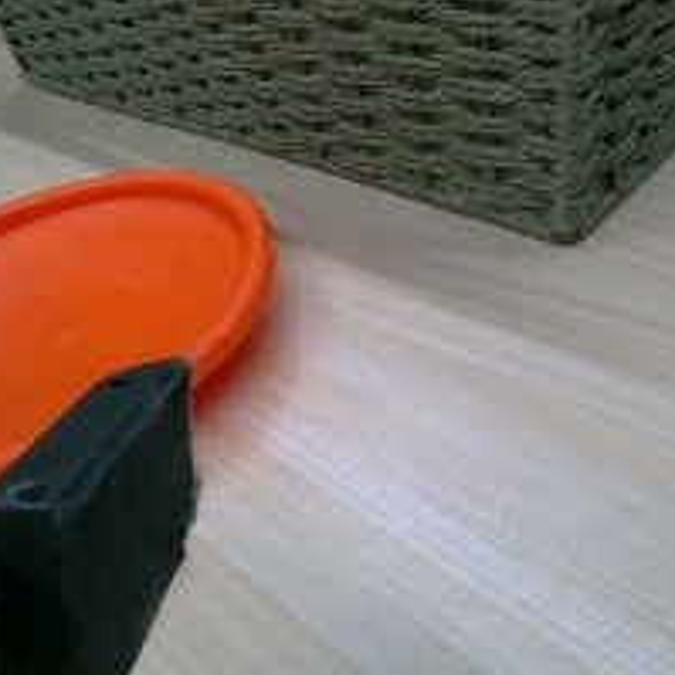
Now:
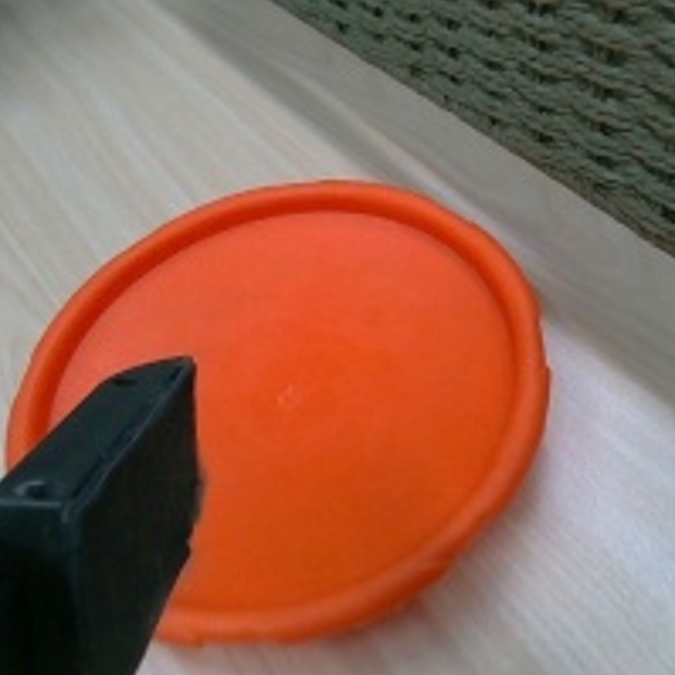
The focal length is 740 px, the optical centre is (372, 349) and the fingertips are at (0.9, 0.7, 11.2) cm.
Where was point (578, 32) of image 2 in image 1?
[273, 25]
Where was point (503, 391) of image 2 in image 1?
[243, 288]
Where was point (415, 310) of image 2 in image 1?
[175, 254]
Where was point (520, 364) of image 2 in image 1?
[253, 266]
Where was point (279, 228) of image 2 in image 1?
[59, 221]
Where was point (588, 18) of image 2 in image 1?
[277, 12]
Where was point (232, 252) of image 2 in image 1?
[14, 245]
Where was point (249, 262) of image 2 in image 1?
[30, 251]
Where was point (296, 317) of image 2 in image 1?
[74, 281]
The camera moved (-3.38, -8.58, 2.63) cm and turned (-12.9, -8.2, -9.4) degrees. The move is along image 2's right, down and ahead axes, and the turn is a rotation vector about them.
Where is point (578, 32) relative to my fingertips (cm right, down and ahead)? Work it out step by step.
In image 1: (273, 25)
Lens distortion: small
Without the rotation = (273, 25) rotated by (12.9, 8.2, 9.4) degrees = (450, -202)
Disparity in y = -202 − 32 = -234 px
Pixels from centre = -202 − 349 = -551 px
Depth = (focal length × move down − pixels from centre × move ahead) / disparity = (740 × (-8.58) − (-551) × 2.63) / (-234) = (-6349.2 − (-1449.13)) / (-234) = -4900.07 / (-234) = 20.9 cm
Right of the camera = (x − centre x) × depth / focal length = (578 − 372) × 20.9 / 740 = 5.8 cm
Down from the camera = (y − centre y) × depth / focal length = (32 − 349) × 20.9 / 740 = -9.0 cm
From the fingertips = (right, down, depth) − fingertips = (5.8, -9.0, 20.9) − (0.9, 0.7, 11.2) = (4.9, -9.7, 9.7) cm
Between the fingers? no
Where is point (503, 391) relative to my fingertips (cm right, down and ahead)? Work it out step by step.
In image 1: (243, 288)
Lens distortion: small
Without the rotation = (243, 288) rotated by (12.9, 8.2, 9.4) degrees = (373, 104)
Disparity in y = 104 − 391 = -287 px
Pixels from centre = 104 − 349 = -245 px
Depth = (focal length × move down − pixels from centre × move ahead) / disparity = (740 × (-8.58) − (-245) × 2.63) / (-287) = (-6349.2 − (-644.35)) / (-287) = -5704.85 / (-287) = 19.9 cm
Right of the camera = (x − centre x) × depth / focal length = (503 − 372) × 19.9 / 740 = 3.5 cm
Down from the camera = (y − centre y) × depth / focal length = (391 − 349) × 19.9 / 740 = 1.1 cm
From the fingertips = (right, down, depth) − fingertips = (3.5, 1.1, 19.9) − (0.9, 0.7, 11.2) = (2.6, 0.4, 8.7) cm
Between the fingers? no
